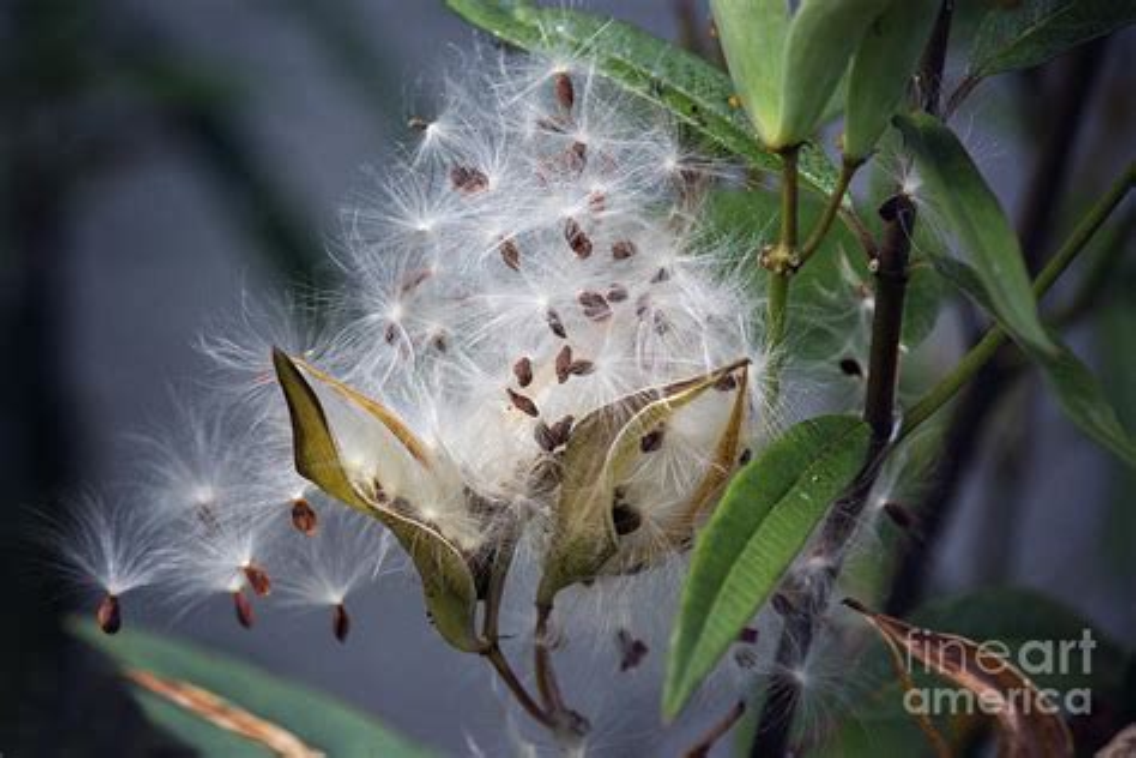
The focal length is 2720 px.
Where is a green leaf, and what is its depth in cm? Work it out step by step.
Position in the image: (758, 540)
Opposite edges: (665, 713), (840, 416)
Size in pixels = sqrt((840 - 665)**2 + (713 - 416)**2) = 345 px
Real size ~ 6.3 cm
Depth = focal length * real size / size in pixels = 2720 * 6.3 / 345 = 49.7 cm
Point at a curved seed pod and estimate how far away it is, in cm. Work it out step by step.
Position in the image: (403, 526)
Opposite edges: (274, 351), (482, 646)
Size in pixels = sqrt((482 - 274)**2 + (646 - 351)**2) = 361 px
Real size ~ 7.0 cm
Depth = focal length * real size / size in pixels = 2720 * 7.0 / 361 = 52.7 cm
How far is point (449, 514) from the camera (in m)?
0.537
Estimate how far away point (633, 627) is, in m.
0.577
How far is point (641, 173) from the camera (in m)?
0.570
